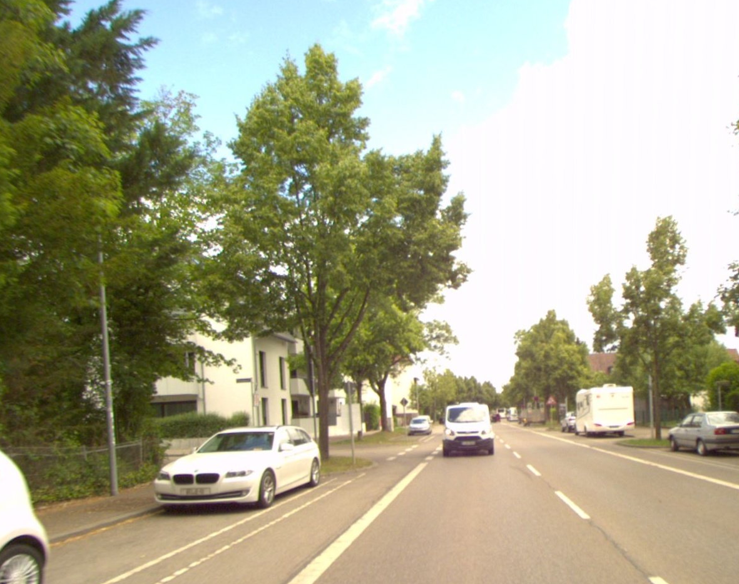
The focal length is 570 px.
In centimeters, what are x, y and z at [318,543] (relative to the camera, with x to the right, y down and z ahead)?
(-68, 335, 741)

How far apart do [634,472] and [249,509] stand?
966 cm

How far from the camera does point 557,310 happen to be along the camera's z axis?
6250 cm

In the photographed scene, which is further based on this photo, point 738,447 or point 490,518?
point 738,447

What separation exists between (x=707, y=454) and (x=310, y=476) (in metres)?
12.1

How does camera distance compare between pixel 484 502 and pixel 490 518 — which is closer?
pixel 490 518

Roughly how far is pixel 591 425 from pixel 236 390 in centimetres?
2071

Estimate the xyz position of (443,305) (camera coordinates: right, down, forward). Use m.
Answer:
(5.93, 1.00, 44.31)

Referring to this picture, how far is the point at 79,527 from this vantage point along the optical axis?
9.36 metres

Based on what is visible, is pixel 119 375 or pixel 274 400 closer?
pixel 119 375

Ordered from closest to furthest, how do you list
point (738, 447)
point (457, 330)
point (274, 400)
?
point (738, 447) → point (274, 400) → point (457, 330)

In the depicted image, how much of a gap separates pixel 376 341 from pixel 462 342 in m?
13.6

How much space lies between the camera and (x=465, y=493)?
11250 mm

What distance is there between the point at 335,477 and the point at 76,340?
6759 millimetres

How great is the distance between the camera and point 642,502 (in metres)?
9.09

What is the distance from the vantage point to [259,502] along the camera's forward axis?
31.9ft

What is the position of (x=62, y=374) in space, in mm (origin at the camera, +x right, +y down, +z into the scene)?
(-6862, 2013, 14422)

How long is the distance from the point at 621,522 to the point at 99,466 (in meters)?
10.3

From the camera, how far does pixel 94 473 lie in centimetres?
1215

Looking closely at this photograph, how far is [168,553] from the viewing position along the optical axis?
7371 millimetres

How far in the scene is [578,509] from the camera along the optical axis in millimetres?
8689

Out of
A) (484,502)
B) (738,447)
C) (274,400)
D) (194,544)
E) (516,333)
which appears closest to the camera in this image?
(194,544)

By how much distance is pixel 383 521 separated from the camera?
346 inches
